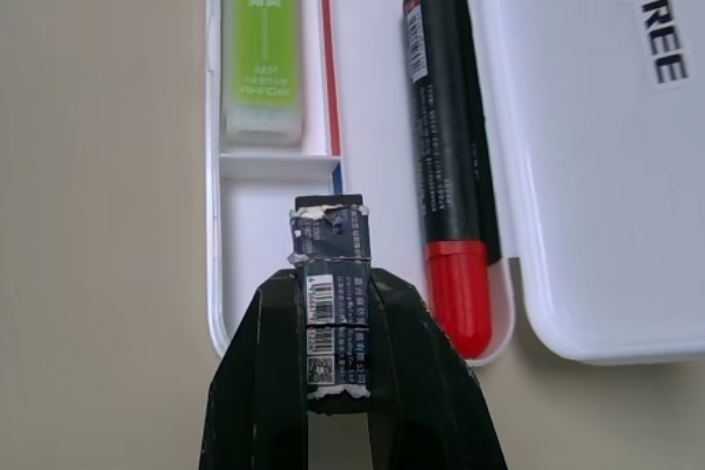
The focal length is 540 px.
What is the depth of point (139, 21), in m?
0.172
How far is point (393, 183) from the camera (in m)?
0.169
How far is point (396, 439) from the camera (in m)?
0.082
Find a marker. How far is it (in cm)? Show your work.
Location: (456, 256)
Endpoints: (418, 169), (471, 164)
Size in the image = √((471 − 418)² + (169 − 164)²) = 53 px
True size ≈ 1.5 cm
Depth = focal length × true size ÷ size in the image = 540 × 1.5 ÷ 53 = 15.3 cm
